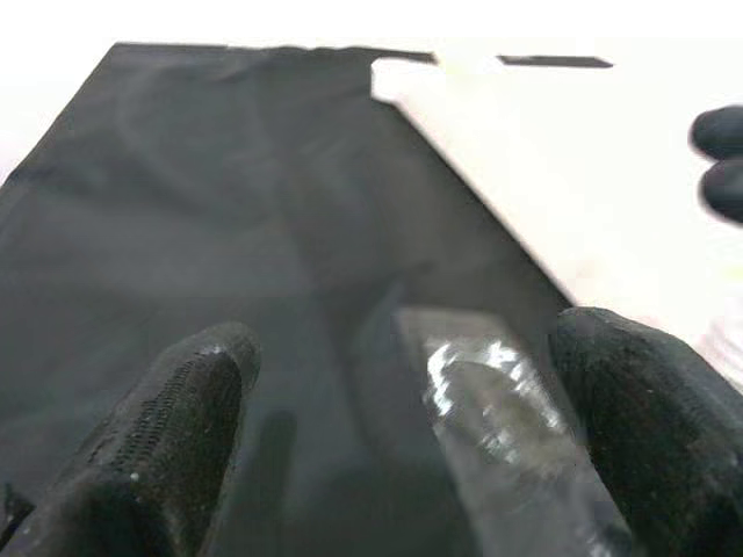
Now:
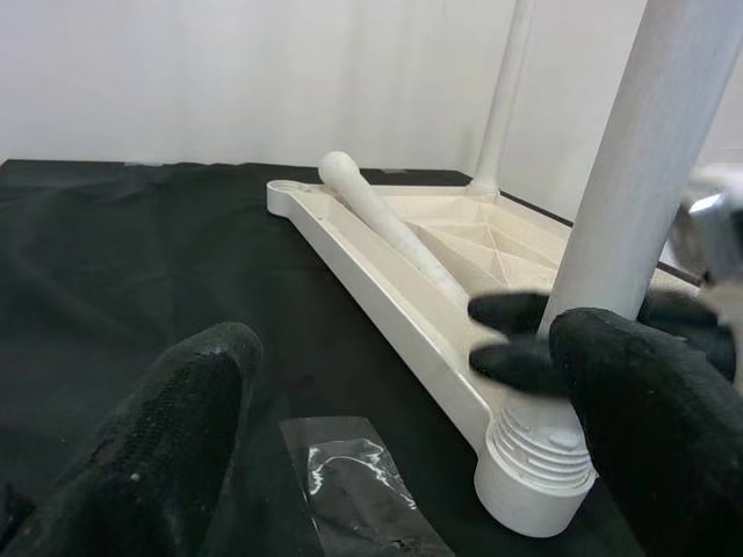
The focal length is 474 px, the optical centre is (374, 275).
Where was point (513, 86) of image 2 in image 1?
out of view
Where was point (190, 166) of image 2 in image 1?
[293, 49]
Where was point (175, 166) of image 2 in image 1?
[278, 49]
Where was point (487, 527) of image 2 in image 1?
hidden
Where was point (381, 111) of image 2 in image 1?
out of view
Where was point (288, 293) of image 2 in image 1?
[401, 176]
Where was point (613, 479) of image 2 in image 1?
on the gripper
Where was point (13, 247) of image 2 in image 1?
[119, 120]
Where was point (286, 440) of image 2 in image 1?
[401, 332]
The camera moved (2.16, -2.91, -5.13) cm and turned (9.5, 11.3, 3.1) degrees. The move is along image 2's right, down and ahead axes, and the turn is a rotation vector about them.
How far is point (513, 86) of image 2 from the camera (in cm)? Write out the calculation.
In image 1: out of view, so can't triangulate
Depth: about 66.0 cm
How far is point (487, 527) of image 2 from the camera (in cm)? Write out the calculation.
In image 1: hidden, so can't triangulate
Depth: about 23.5 cm
